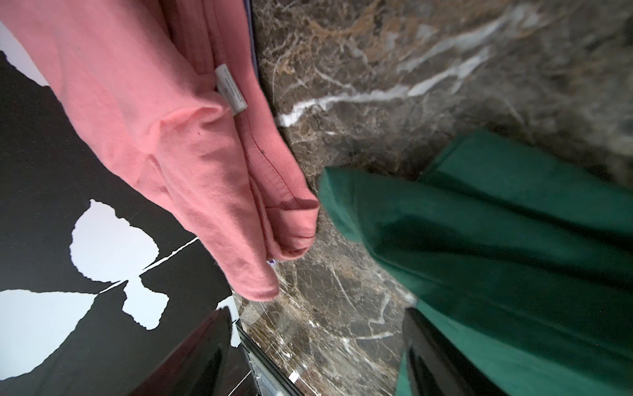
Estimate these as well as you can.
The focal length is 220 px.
How far off is the spot at (x=534, y=303) from the spot at (x=166, y=244), in cm? Reply in plain English. They're about 36.6 cm apart.
is the camera less than 19 cm away from the spot at (x=239, y=108)
Reply YES or NO. YES.
Depth to the spot at (x=208, y=14), please. In cm, please. Reply in plain English. The camera is 12.1 cm from the spot at (x=208, y=14).
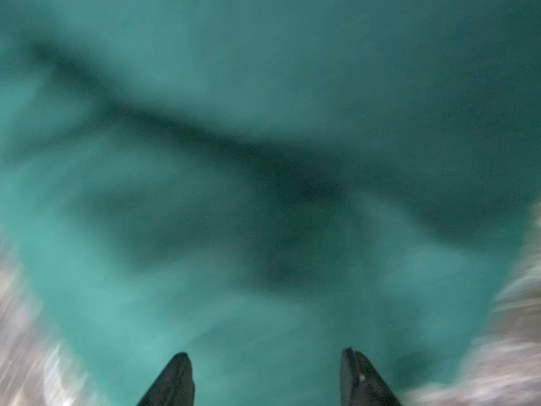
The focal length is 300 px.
How far off is the spot at (x=477, y=166) from the spot at (x=437, y=54), in cm? Reply in plain English. They're about 5.9 cm apart.
is the camera less than 7 cm away from the spot at (x=438, y=83)
Reply YES or NO. NO.
Depth to the spot at (x=188, y=390), please. In cm, please. Reply in plain English. The camera is 8.9 cm from the spot at (x=188, y=390).
